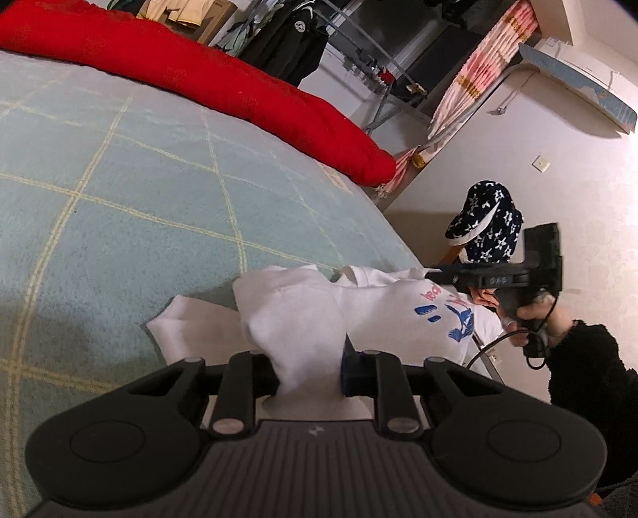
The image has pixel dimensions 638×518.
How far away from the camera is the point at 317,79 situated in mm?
2186

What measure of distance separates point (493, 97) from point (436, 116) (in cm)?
45.3

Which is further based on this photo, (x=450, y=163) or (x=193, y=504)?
(x=450, y=163)

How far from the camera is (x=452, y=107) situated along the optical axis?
1654mm

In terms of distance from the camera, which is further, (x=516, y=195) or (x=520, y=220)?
(x=516, y=195)

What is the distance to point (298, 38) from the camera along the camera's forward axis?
45.13 inches

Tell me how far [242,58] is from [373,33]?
1534 mm

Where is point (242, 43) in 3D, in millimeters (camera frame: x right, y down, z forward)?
(-443, -1373, 1378)

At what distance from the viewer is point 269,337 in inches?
4.40

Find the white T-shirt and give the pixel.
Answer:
(359, 315)

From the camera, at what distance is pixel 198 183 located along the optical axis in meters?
0.301

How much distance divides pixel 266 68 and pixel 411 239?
1.333 m

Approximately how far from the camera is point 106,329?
5.08 inches

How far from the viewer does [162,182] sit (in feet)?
0.840

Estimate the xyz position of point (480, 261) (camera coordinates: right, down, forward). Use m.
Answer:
(0.770, -0.033, 1.230)

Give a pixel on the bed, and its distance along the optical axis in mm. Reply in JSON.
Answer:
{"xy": [132, 223], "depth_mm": 193}

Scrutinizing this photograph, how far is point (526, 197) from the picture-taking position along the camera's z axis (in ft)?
4.306

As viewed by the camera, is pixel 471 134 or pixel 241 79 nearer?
pixel 241 79

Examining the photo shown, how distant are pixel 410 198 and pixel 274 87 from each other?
1470 millimetres
